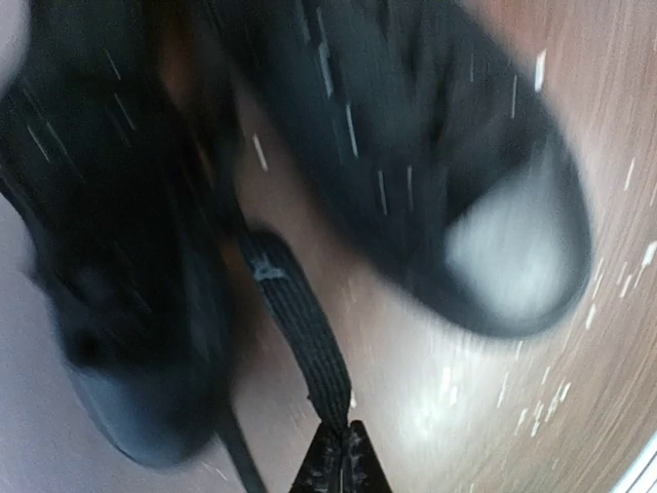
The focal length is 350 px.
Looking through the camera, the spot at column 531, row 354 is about 13.5 cm away.
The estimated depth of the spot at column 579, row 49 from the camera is 11.4 cm.
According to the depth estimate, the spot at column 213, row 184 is 13.2 cm from the camera.
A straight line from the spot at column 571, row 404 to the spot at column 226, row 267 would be 17.8 cm long.
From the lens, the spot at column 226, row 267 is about 13.6 cm away.
